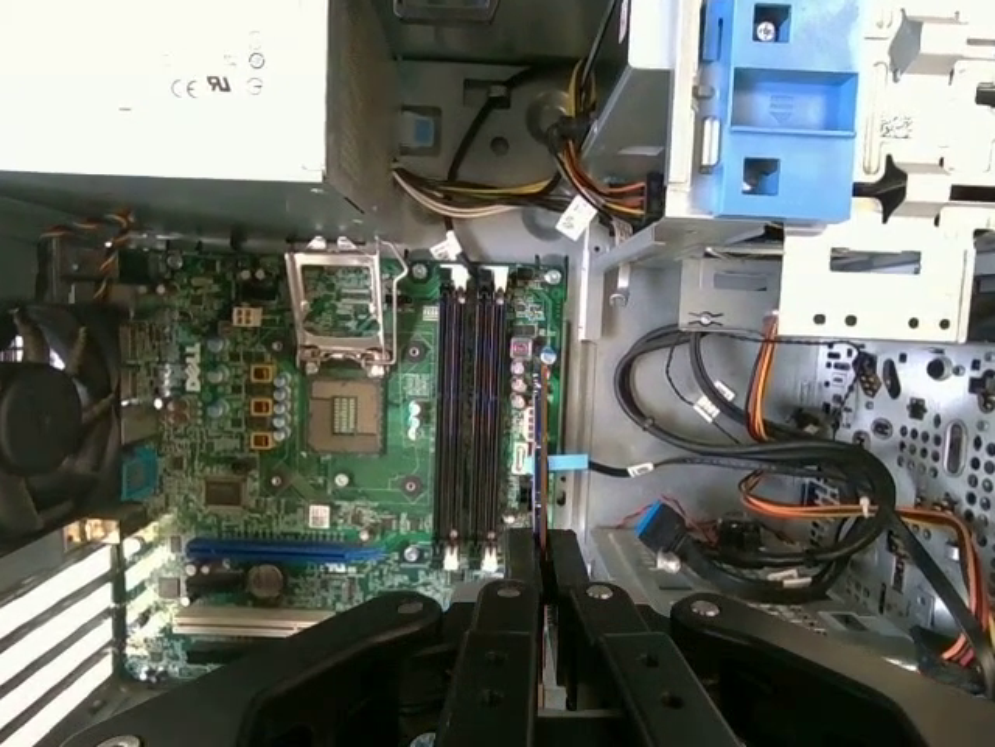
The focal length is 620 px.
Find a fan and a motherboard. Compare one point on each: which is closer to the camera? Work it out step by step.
Fan: pixel (59, 434), depth ≈ 24.8 cm
Motherboard: pixel (347, 452), depth ≈ 33.7 cm
Depths: 24.8 < 33.7
Closer: fan
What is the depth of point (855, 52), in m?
0.17
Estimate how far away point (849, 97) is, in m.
0.18
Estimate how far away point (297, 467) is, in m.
0.34
